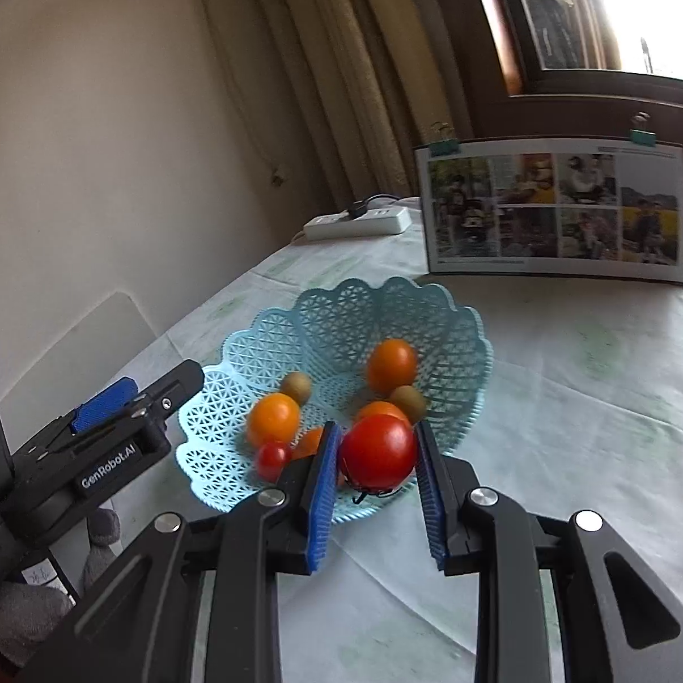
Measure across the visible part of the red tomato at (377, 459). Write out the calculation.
Physical size: about 2.6 cm
Edge pixels: (377, 414), (377, 492)
Apparent size = 492 - 414 = 78 px
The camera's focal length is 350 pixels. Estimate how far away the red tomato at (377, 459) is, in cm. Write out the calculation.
Depth = focal length * physical size / apparent size = 350 * 2.6 / 78 = 11.7 cm
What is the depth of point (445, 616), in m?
0.131
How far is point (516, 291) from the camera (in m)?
0.320
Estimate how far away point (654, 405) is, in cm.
17.9
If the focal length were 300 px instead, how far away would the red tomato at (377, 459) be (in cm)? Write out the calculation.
Depth = focal length * physical size / apparent size = 300 * 2.6 / 78 = 10.0 cm
